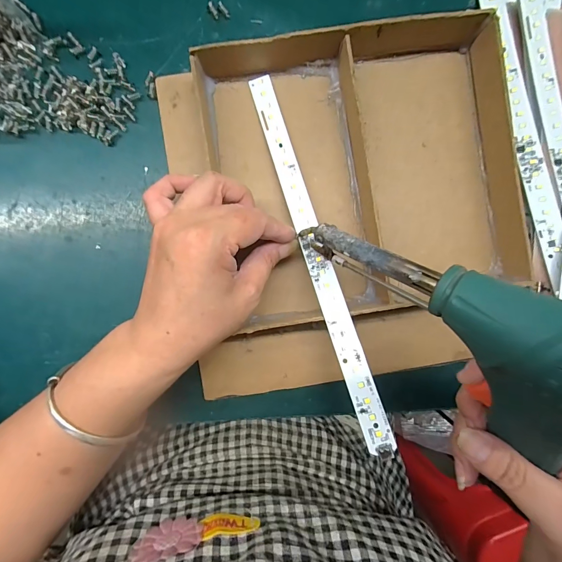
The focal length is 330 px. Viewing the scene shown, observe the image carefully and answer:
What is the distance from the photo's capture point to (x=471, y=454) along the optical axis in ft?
0.577

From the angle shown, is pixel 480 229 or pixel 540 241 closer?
pixel 540 241

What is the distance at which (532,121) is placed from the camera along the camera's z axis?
0.253m

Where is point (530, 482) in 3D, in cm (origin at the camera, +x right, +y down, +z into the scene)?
(12.1, 9.8, 16.1)

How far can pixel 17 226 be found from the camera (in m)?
0.261

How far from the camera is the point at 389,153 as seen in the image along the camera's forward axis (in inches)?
10.61

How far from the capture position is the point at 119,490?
0.294 metres

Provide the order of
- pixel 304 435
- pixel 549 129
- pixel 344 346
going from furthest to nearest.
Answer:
pixel 304 435
pixel 549 129
pixel 344 346

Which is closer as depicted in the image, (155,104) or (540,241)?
(540,241)

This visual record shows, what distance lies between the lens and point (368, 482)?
30.6 centimetres

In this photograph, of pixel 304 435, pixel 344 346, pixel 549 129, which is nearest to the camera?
pixel 344 346

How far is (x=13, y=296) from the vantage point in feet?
0.851

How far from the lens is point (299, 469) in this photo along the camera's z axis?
0.283 meters

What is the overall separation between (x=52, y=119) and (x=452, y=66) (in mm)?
319

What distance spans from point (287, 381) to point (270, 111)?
21.3cm

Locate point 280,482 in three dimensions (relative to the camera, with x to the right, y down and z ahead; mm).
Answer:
(0, 158, 260)

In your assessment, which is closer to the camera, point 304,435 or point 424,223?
point 424,223

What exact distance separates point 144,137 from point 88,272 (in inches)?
4.59

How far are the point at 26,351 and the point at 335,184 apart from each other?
275 millimetres

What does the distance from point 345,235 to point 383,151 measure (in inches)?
4.38

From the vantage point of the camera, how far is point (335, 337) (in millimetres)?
225

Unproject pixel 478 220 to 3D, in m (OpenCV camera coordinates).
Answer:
(0.161, -0.050, 0.271)

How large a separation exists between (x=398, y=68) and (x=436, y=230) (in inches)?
5.28
